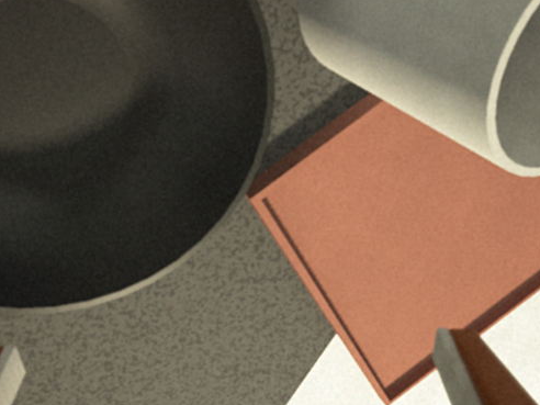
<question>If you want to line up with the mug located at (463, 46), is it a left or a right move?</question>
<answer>right</answer>
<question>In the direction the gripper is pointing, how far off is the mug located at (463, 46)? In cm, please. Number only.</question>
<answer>6.3</answer>
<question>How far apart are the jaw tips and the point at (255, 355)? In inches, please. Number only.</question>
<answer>8.5</answer>
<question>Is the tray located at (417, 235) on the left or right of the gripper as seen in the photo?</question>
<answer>right</answer>
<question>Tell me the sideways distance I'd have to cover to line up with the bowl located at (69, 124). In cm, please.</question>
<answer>left 6.3</answer>
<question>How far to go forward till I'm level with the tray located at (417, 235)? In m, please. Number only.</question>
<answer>0.189</answer>
